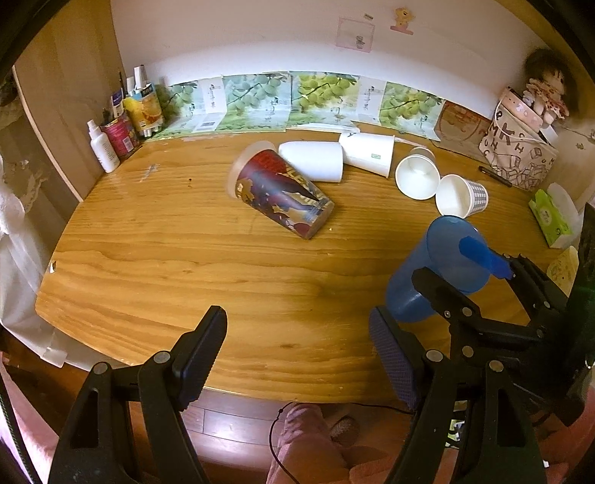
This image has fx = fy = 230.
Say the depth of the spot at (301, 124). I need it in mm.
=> It's about 436 millimetres away.
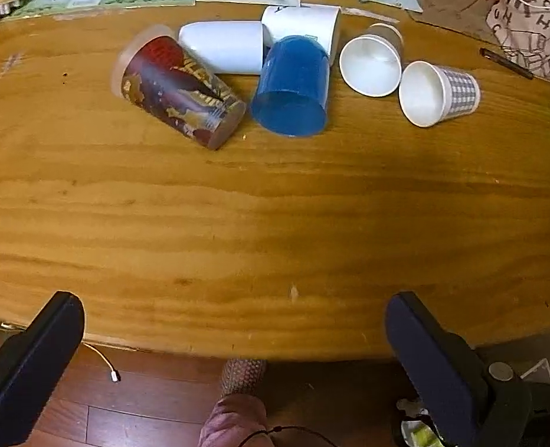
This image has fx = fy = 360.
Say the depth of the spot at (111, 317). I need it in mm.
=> It's about 260 millimetres away.
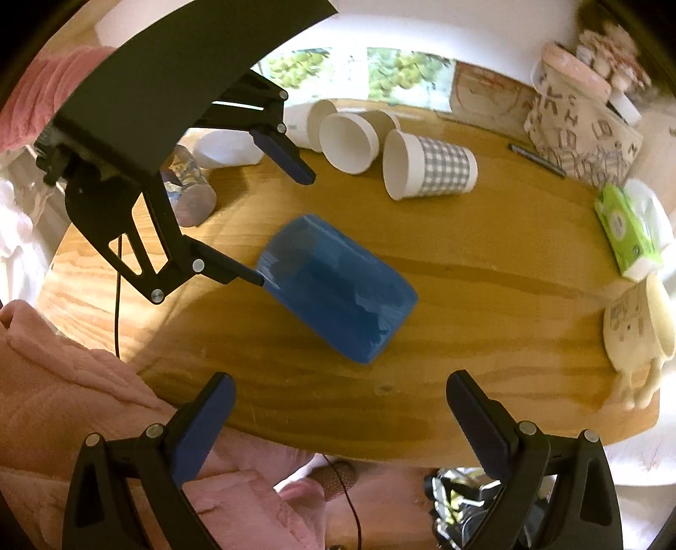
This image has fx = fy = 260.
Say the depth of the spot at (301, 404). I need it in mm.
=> It's about 181 millimetres away.
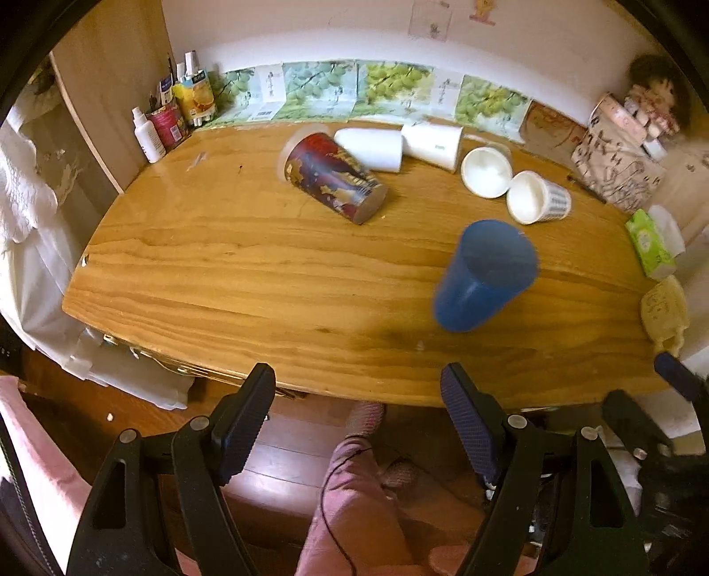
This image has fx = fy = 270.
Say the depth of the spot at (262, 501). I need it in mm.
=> It's about 716 millimetres away.
